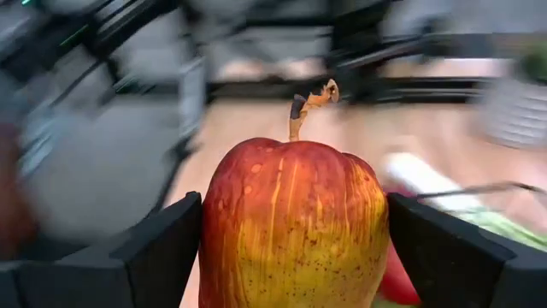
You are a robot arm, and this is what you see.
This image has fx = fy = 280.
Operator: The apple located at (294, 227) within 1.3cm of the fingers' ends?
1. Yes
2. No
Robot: 2
